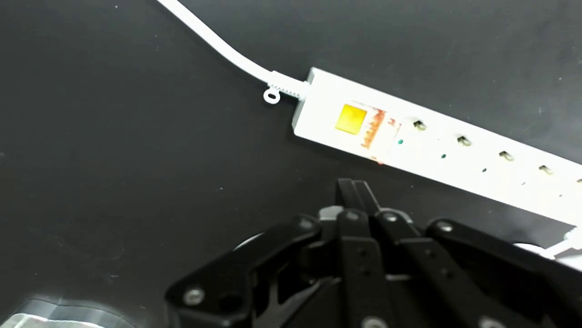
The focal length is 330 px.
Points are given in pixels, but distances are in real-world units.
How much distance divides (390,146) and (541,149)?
0.17 m

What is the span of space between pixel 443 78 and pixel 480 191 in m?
0.10

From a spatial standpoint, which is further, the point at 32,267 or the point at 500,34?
the point at 32,267

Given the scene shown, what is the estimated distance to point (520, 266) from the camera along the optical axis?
10.0 cm

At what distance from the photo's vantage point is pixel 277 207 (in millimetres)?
333

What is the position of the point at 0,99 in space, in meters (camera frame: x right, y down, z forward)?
(-0.242, -0.054, 0.276)

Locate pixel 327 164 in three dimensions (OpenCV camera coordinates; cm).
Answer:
(3.3, -0.1, 31.6)

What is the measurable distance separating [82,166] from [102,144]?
0.03 m

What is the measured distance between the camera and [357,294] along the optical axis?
78 millimetres

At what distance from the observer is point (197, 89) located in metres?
0.28

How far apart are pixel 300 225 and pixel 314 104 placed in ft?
0.51

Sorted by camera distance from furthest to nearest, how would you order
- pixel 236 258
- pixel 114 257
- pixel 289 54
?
1. pixel 114 257
2. pixel 289 54
3. pixel 236 258

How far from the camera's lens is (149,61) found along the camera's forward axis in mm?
270

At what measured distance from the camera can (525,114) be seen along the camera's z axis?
1.004 ft

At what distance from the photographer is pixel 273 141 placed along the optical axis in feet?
1.00

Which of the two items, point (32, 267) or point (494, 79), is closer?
point (494, 79)

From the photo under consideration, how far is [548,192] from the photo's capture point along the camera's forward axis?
11.84 inches

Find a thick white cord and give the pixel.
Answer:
(213, 41)
